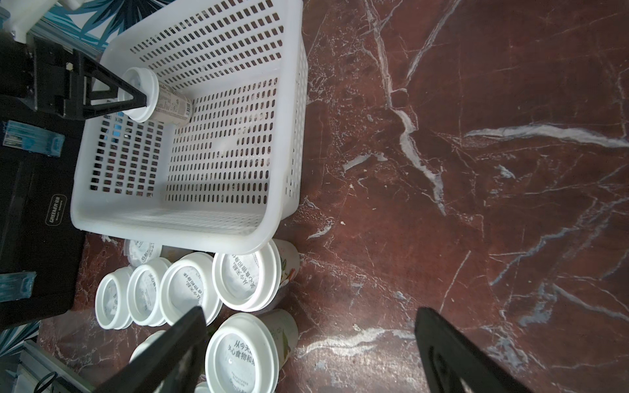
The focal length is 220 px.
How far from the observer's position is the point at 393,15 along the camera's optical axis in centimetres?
26.0

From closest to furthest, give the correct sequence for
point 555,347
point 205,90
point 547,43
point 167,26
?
point 555,347 → point 547,43 → point 167,26 → point 205,90

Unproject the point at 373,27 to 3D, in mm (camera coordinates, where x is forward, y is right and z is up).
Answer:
(269, 78, 189)

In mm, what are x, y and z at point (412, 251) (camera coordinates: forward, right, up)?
(216, 101, -54)

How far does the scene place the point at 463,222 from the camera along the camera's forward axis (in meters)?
0.202

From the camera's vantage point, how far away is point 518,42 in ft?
0.670

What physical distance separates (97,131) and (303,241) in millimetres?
344

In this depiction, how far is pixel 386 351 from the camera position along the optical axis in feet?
0.699

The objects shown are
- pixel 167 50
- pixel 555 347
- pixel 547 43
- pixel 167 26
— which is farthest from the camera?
pixel 167 50

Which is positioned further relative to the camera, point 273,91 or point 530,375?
point 273,91

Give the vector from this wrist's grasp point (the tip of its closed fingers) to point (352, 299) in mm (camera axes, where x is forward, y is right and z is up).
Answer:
(138, 46, -54)

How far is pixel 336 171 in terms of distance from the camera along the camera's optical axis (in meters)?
0.263

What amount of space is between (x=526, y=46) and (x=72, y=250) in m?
0.796

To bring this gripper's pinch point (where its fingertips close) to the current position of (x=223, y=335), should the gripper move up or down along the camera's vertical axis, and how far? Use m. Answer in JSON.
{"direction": "down", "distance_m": 0.073}

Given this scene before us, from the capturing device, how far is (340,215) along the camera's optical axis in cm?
25.2

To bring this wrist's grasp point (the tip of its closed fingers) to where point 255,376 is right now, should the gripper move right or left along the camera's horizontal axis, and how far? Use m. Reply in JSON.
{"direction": "left", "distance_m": 0.048}

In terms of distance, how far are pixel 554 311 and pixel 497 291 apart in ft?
0.115

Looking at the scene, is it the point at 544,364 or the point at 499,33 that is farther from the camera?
the point at 499,33

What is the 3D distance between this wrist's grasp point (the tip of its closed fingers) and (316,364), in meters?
0.189

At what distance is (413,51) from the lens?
244 millimetres

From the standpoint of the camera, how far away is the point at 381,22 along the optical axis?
26.6cm

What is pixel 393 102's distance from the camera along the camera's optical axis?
0.246m

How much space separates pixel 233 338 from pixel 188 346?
5.83 inches

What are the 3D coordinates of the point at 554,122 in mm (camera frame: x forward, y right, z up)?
(186, 207, 55)

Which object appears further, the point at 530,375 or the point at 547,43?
the point at 547,43

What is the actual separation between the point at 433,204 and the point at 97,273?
61.9cm

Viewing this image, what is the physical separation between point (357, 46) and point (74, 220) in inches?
16.96
